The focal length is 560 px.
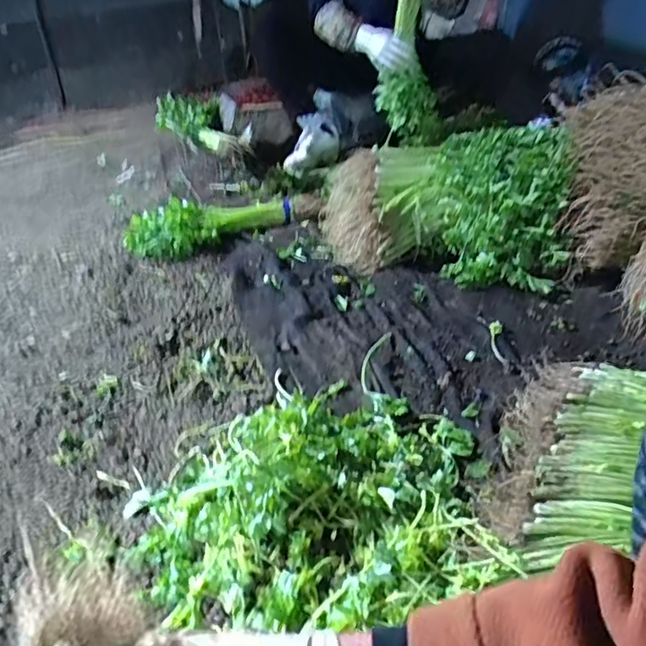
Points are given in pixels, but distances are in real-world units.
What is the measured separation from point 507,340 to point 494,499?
1.285ft

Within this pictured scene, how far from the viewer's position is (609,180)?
46.64 inches

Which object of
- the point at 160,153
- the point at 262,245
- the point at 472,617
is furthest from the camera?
the point at 160,153

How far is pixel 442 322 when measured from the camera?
1.164m

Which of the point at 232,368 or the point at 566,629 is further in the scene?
the point at 232,368

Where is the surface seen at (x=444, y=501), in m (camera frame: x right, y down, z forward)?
(0.174, 0.256, 0.798)

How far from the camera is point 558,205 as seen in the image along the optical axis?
4.008ft

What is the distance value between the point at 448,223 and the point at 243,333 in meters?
0.557

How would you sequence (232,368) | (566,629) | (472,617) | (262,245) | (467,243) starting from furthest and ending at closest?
(262,245) > (467,243) > (232,368) > (472,617) > (566,629)

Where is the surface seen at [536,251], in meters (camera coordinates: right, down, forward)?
(0.472, -0.158, 1.230)

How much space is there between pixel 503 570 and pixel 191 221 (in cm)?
121.2

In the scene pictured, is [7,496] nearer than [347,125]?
Yes

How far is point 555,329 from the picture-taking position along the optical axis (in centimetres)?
113.7

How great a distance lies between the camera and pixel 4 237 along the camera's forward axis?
1664mm

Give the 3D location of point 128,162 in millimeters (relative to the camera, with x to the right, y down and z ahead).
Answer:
(-737, -610, 2113)

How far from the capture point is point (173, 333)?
119.6 centimetres

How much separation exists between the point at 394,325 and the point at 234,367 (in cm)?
33.9

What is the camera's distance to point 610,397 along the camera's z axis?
2.771 ft

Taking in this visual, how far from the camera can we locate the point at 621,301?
1138 mm

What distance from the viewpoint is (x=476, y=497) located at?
79.3 cm

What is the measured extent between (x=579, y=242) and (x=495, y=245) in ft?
0.560

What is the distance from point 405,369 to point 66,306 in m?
0.822

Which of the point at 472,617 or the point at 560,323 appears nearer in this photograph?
the point at 472,617
